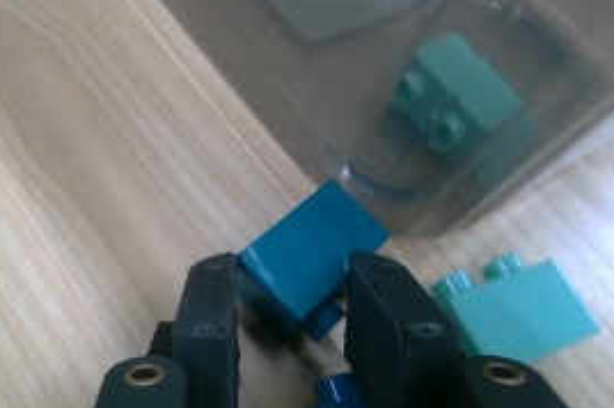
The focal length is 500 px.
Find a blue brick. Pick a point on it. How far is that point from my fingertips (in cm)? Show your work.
Where the fingertips would meet: pixel (292, 303), depth ≈ 11.2 cm
Blue brick: pixel (310, 253), depth ≈ 10.7 cm
Ahead = object depth - fingertip depth = 10.7 - 11.2 = -0.5 cm
Right of the fingertips ≈ 0.4 cm
Down from the fingertips ≈ -1.1 cm
Total distance = √(ahead² + right² + down²) = √((-0.5)² + 0.4² + (-1.1)²) = 1.3 cm
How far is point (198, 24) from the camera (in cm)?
15.4
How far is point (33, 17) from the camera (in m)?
0.147
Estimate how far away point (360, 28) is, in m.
0.162
